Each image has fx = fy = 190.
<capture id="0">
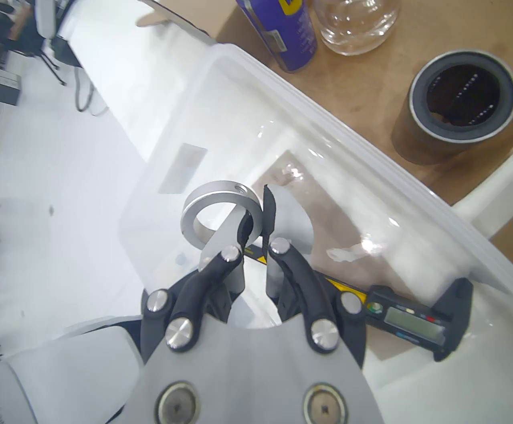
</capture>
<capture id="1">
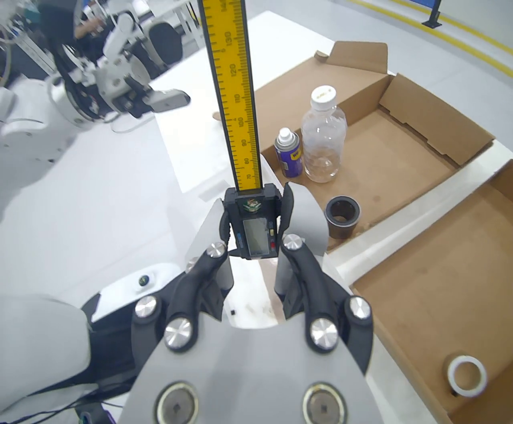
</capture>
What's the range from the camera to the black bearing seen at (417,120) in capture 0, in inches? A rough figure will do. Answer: 4 in
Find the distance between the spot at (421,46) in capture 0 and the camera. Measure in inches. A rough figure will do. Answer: 6 in
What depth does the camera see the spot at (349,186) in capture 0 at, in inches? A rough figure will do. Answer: 7 in
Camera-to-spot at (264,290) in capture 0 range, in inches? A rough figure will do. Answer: 9 in
